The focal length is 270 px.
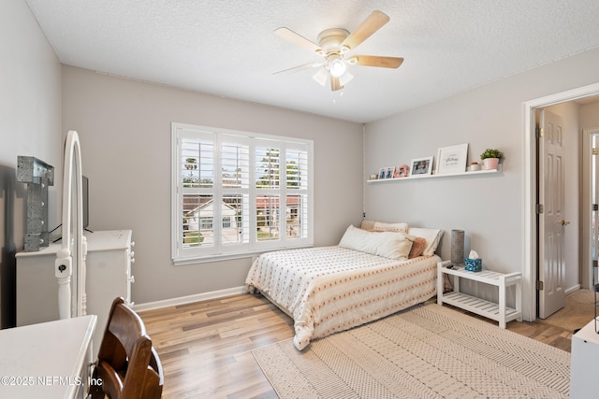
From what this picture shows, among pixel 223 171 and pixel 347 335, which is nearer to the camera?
pixel 347 335

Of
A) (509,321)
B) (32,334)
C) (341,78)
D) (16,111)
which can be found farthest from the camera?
(509,321)

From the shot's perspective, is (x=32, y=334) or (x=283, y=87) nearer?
(x=32, y=334)

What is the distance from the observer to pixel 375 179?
4270 mm

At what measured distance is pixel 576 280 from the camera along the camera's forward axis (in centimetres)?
352

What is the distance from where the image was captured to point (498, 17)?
1.88 m

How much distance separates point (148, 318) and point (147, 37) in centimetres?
260

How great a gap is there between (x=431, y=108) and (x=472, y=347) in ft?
9.15

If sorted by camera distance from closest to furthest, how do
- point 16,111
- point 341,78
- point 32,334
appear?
point 32,334, point 16,111, point 341,78

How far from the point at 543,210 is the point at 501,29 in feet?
5.96

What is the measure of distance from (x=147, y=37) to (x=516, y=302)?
4168mm

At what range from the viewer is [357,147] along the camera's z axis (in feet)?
15.0

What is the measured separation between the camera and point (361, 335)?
8.05 ft

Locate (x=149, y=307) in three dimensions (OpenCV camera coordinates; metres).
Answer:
(-1.64, 1.19, 2.96)

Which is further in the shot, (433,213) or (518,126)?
(433,213)

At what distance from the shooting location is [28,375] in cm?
72

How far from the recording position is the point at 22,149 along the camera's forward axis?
1.74 metres

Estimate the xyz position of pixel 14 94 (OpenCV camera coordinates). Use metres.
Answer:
(-1.69, -0.62, 1.60)

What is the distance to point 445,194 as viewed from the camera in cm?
341

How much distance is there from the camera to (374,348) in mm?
2244

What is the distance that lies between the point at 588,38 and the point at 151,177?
4155 mm

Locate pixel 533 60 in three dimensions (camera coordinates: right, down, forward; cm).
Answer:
(215, -129, 249)

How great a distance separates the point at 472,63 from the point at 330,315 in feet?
8.84
